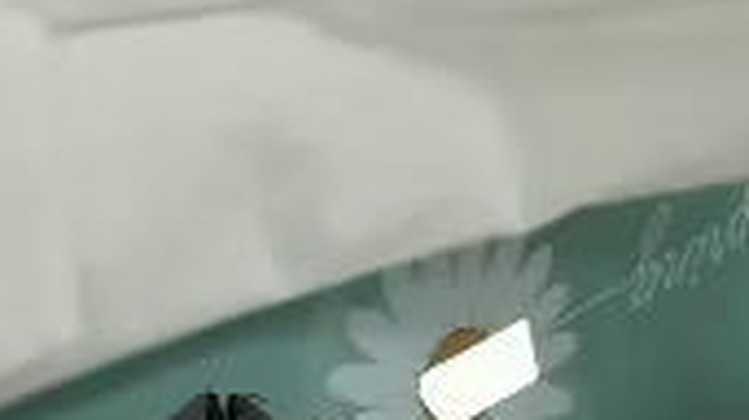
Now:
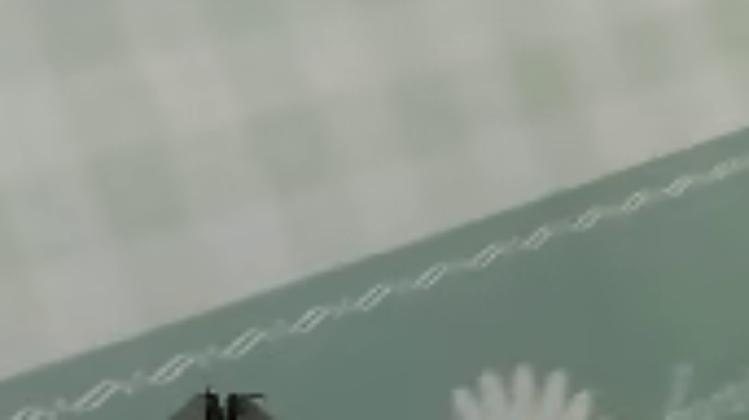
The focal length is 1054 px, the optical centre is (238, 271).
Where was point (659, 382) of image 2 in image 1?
[627, 234]
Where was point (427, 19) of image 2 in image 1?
out of view
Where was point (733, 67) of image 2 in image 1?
out of view
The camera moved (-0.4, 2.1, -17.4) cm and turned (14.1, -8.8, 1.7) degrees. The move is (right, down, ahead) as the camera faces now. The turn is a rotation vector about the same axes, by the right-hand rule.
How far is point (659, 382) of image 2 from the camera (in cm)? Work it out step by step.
In image 1: (627, 234)
Lens distortion: small
Corrected for the turn = (627, 234) rotated by (-14.1, 8.8, -1.7) degrees = (838, 489)
Shift in x = 838 - 659 = 179 px
Pixels from centre = 838 - 238 = 600 px
Depth = (focal length × move right - pixels from centre × move ahead) / shift = (1054 × (-0.4) - 600 × (-17.4)) / 179 = (-421.6 - (-10440)) / 179 = 10018.4 / 179 = 56.0 cm
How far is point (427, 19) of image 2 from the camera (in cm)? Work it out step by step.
In image 1: out of view, so can't triangulate
Depth by eye ≈ 53.6 cm
